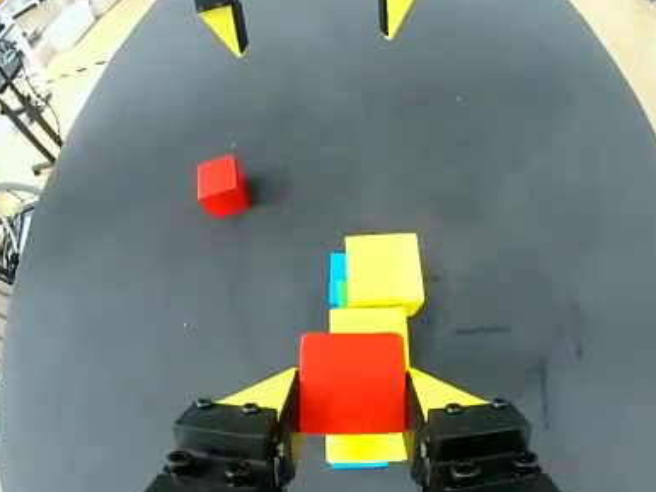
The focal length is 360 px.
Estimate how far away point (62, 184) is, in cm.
26.8
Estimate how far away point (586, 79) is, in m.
0.324
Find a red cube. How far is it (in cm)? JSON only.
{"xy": [220, 177], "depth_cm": 23.2}
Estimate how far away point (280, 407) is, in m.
0.084
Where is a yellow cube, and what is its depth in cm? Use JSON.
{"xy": [382, 263], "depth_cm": 14.3}
